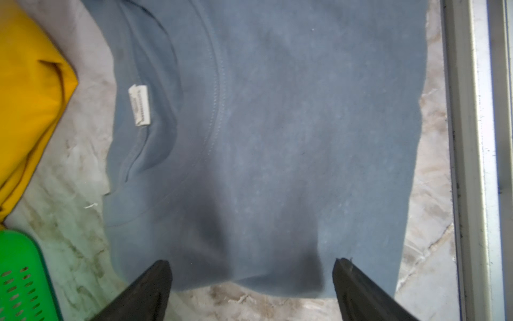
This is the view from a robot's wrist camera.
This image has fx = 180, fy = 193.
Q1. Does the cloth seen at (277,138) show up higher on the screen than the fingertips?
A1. Yes

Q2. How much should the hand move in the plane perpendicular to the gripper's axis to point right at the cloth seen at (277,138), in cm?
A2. Right 1.5 centimetres and up 5.1 centimetres

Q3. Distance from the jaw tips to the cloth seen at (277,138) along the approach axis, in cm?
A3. 4.4 centimetres

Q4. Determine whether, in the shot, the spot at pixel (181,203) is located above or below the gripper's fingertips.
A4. Above

